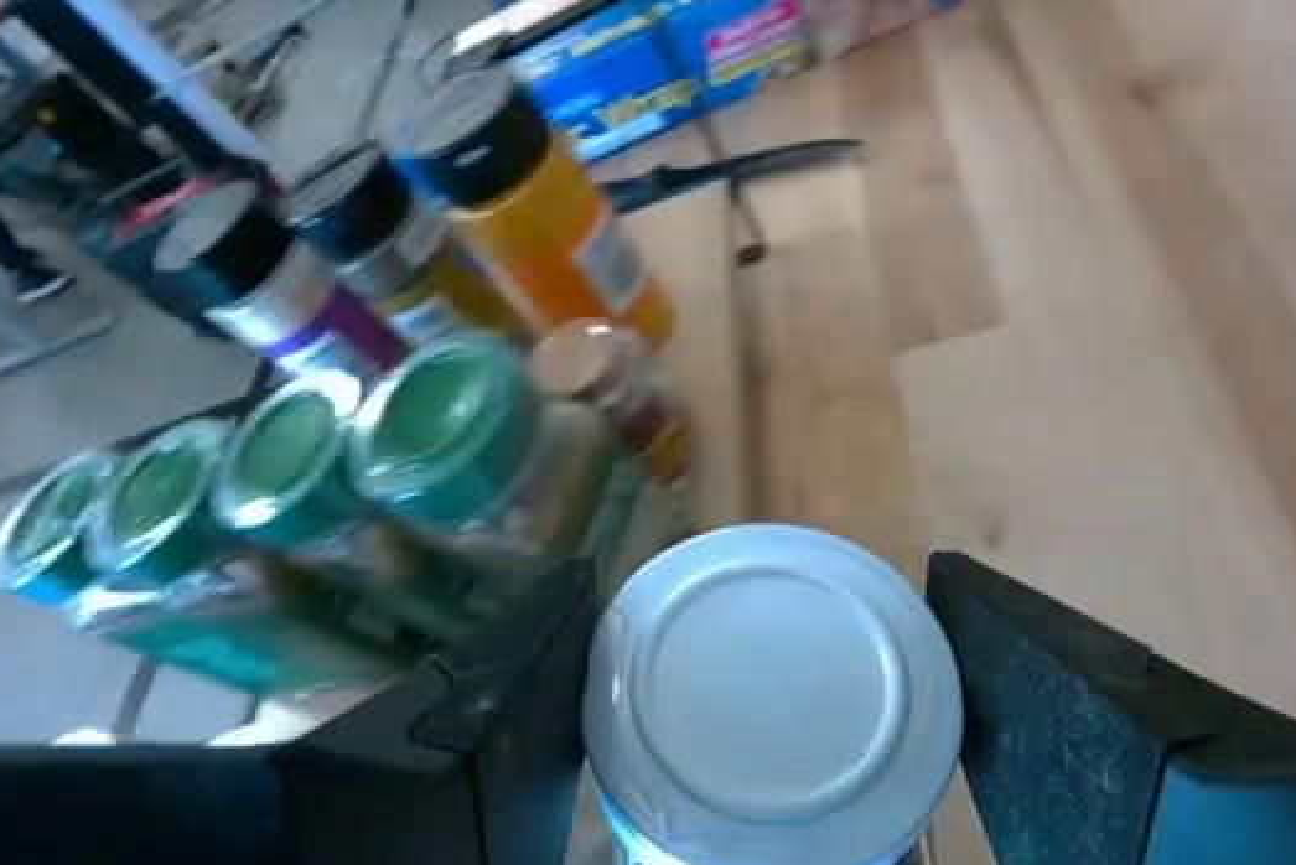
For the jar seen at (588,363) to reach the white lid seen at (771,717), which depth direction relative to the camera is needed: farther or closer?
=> closer
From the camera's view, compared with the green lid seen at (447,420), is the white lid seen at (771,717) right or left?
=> right
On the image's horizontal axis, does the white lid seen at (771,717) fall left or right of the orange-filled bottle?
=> right
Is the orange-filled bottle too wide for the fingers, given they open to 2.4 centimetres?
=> yes
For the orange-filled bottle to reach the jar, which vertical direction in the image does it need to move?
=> down
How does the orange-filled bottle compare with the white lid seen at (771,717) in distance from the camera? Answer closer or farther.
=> farther
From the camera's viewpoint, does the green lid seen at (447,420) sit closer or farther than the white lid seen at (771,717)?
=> farther
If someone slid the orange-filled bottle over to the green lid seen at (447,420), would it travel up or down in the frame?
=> down
